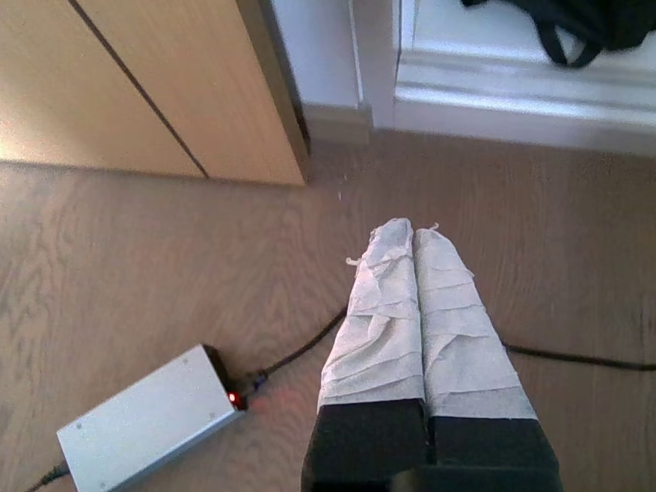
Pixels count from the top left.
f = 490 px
What's the distance between pixel (241, 132) and pixel (147, 109), in metres?
about 0.114 metres
Camera distance of pixel (647, 35), in metres?
about 0.685 metres
What depth does the camera see pixel (354, 30) at, in metres?
about 0.590 metres
Which is nearer in depth, pixel (147, 109) or pixel (262, 11)?
pixel (262, 11)
Between pixel (354, 30) and pixel (105, 60), how far is it, in metres?
about 0.281 metres
Is pixel (241, 132) in front of pixel (105, 60), as seen from the camera?
no
Give me the depth of pixel (487, 136). (Unit: metres)
about 0.742 metres
What's the distance between pixel (487, 136) and pixel (647, 35), in metres?
about 0.270 metres
